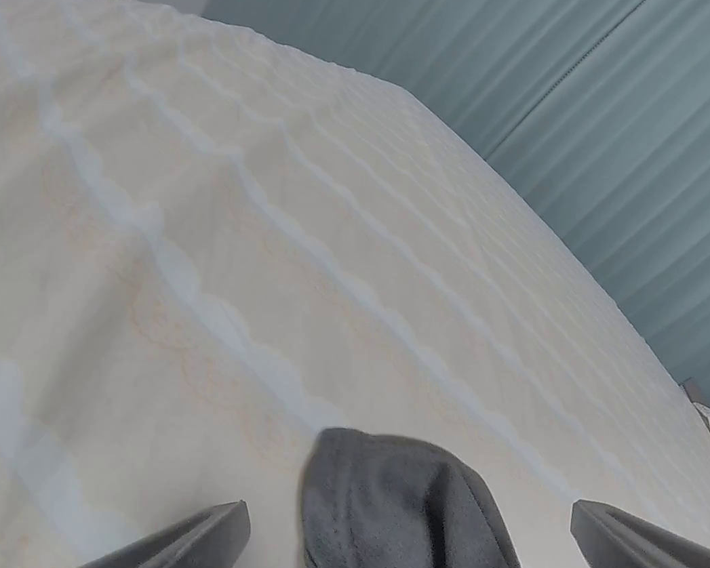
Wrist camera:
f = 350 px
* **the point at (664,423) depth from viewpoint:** 435 mm
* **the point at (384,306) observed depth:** 194 mm
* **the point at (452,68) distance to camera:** 1201 mm
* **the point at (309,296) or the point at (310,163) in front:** The point at (309,296)
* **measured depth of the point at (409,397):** 156 mm
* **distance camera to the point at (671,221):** 983 mm
